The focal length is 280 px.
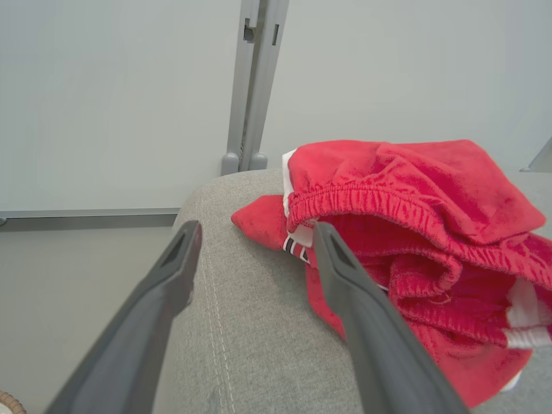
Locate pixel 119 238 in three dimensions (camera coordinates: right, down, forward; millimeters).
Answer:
(-389, 79, 662)

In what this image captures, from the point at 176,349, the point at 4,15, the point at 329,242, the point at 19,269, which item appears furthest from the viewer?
the point at 19,269

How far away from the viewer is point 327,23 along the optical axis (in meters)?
0.531

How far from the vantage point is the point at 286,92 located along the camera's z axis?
0.590 meters

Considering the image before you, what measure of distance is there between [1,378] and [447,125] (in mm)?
1079

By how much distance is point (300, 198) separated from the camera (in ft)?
0.565

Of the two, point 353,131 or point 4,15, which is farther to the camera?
point 353,131

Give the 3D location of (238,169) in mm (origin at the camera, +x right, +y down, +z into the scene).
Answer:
(-91, -90, 672)

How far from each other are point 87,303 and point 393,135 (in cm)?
79.8

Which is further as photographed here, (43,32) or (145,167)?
(145,167)

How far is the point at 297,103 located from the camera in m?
0.614

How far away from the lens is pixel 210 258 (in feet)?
0.874

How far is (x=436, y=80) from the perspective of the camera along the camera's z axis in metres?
0.679

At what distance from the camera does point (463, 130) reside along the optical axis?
0.803 meters

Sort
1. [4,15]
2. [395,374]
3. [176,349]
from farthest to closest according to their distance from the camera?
[4,15]
[176,349]
[395,374]

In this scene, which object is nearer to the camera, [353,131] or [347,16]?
[347,16]

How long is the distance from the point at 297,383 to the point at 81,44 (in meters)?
0.563

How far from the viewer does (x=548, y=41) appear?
699 mm

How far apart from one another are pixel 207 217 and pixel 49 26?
0.417m

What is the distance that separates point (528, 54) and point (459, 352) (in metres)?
0.876

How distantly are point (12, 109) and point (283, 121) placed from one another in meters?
0.520

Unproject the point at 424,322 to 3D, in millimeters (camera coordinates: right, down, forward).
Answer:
(79, 62, 159)

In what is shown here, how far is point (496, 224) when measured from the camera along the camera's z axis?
0.503 feet
